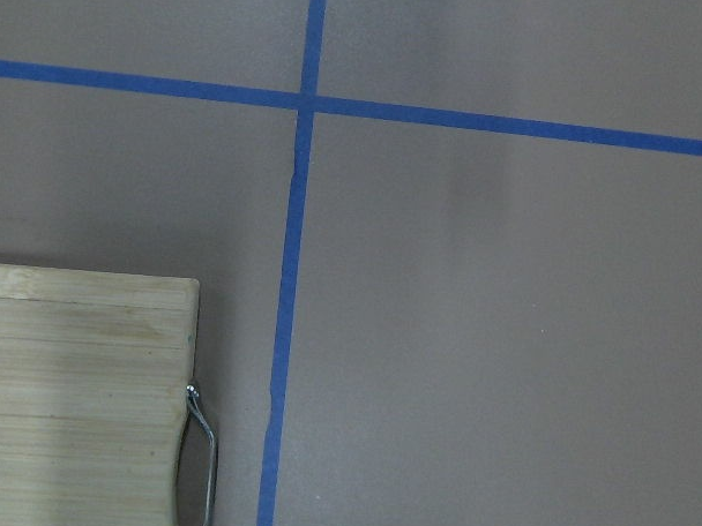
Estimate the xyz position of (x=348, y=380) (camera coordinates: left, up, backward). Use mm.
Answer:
(2, -75, -341)

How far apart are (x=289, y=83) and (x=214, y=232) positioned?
0.345 feet

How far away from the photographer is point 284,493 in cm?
33.8

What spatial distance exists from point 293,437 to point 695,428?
0.27 metres

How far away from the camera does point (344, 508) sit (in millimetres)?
341

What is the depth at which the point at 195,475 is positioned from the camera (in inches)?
13.11

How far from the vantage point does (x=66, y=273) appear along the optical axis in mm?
310

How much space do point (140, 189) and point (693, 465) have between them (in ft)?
1.33

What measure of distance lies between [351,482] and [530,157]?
0.789ft

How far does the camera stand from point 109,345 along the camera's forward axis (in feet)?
1.02

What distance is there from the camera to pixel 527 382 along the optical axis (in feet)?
1.15

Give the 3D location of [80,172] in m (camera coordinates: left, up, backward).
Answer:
(0.167, 0.056, -0.327)

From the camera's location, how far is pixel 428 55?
1.130ft

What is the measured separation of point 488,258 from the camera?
0.35 metres

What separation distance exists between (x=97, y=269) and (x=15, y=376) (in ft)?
0.25

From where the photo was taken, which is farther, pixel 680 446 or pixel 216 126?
pixel 680 446

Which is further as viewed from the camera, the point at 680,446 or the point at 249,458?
the point at 680,446

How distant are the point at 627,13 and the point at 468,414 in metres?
0.29

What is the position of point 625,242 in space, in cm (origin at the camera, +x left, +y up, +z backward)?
(-18.2, 1.3, -35.5)

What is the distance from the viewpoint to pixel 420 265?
0.34m
